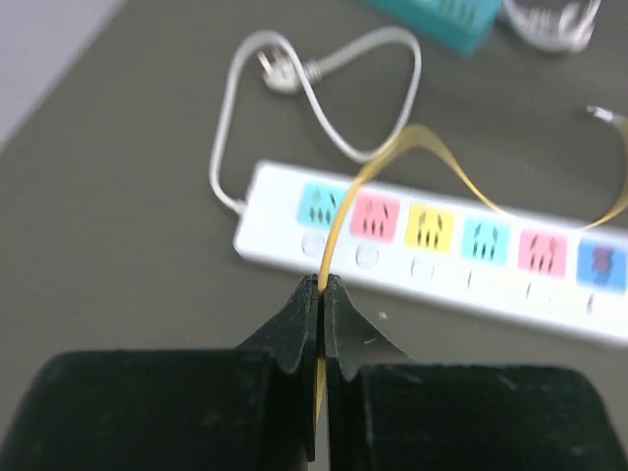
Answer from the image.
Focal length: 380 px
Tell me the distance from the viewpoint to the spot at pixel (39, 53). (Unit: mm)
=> 370 mm
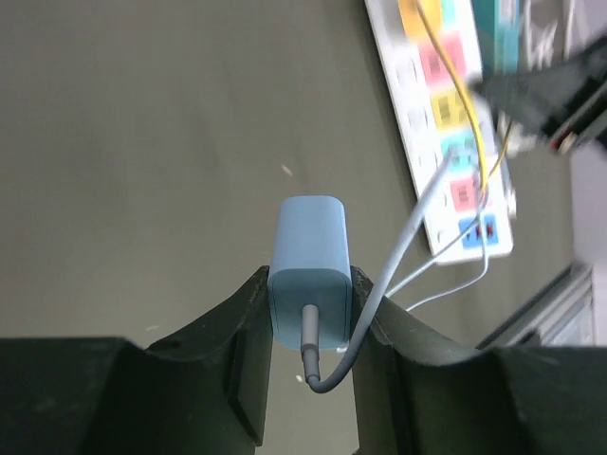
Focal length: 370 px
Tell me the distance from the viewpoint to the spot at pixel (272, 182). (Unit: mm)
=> 300 mm
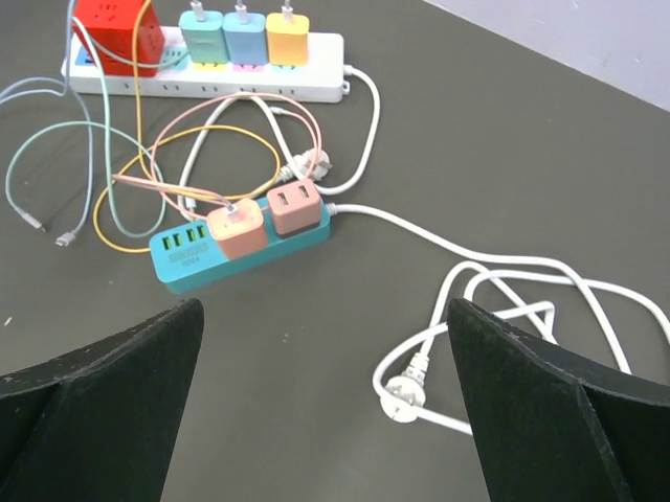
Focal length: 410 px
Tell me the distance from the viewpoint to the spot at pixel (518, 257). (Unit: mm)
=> 393 mm
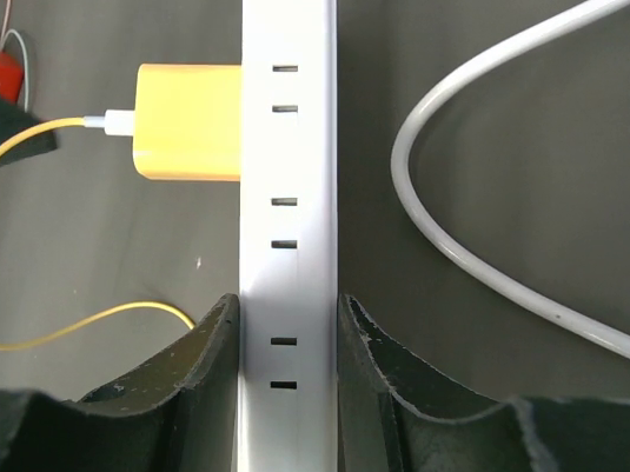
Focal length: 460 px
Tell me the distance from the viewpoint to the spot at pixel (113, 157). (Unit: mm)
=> 336 mm
